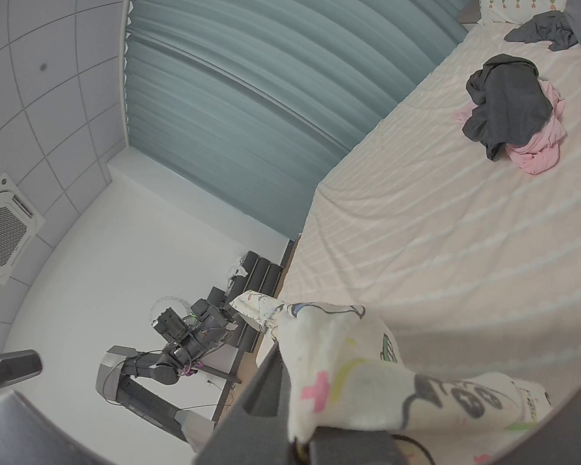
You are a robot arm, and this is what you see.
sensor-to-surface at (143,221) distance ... 2.48 m.
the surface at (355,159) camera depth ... 1.25 m.
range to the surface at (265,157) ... 2.02 m.
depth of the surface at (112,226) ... 2.27 m.
